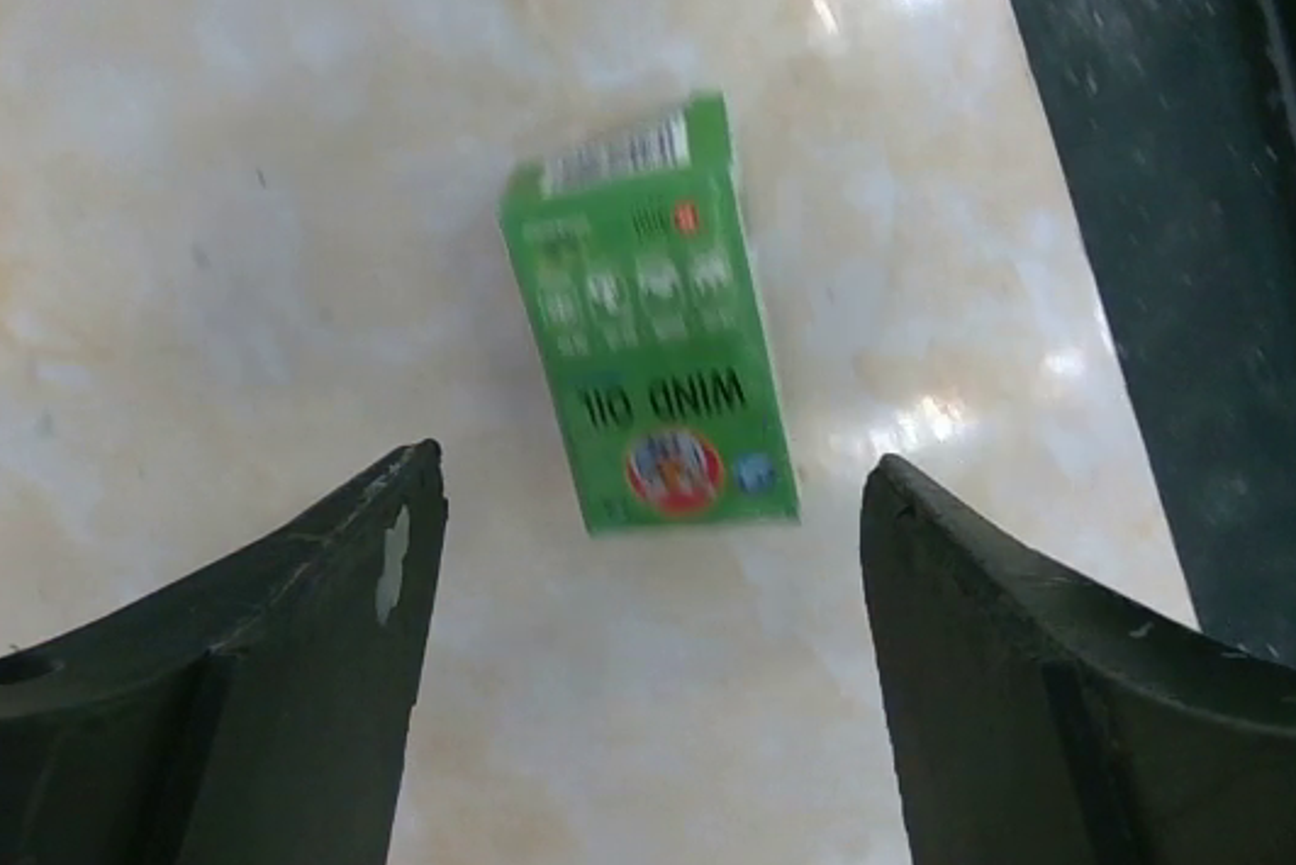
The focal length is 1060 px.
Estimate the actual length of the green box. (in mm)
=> 61 mm
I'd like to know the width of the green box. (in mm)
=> 33 mm
